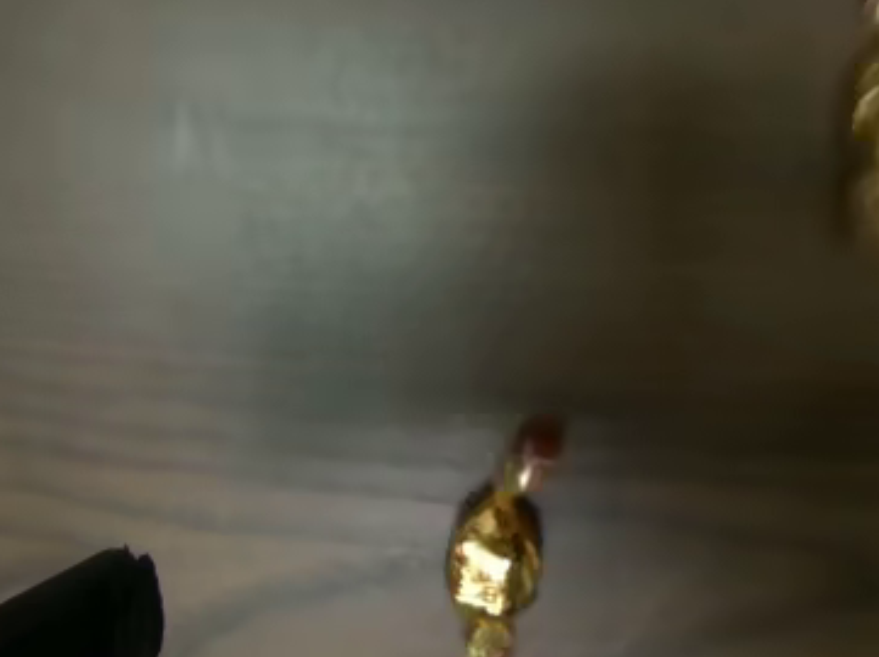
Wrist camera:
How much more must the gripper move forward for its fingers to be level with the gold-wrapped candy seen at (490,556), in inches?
2.1in
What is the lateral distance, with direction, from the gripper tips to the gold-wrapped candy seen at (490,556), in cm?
left 1.2cm
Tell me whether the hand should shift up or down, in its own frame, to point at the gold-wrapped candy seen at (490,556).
down
